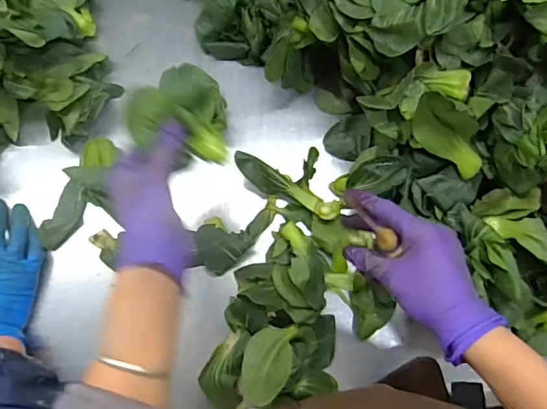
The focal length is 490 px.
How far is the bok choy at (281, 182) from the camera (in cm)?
60.9
